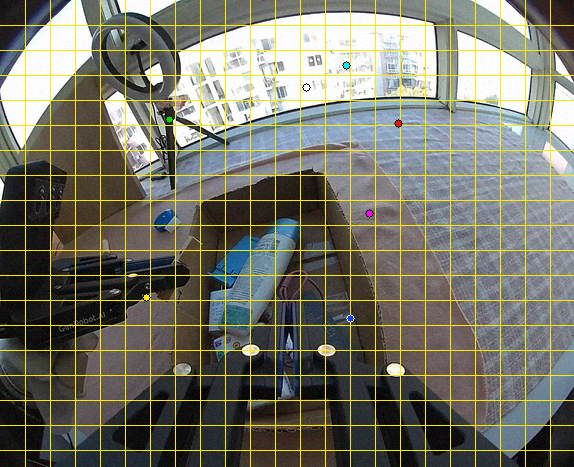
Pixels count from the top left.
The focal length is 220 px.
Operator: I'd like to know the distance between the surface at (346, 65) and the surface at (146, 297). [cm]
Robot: 70.9 cm
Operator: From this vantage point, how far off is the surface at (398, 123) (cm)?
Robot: 44.0 cm
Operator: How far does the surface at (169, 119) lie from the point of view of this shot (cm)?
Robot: 39.6 cm
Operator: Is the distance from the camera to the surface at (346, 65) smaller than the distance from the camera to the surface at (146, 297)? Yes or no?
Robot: No
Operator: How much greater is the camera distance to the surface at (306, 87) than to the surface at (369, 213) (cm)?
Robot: 20.6 cm
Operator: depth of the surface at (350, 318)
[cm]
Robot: 20.5 cm
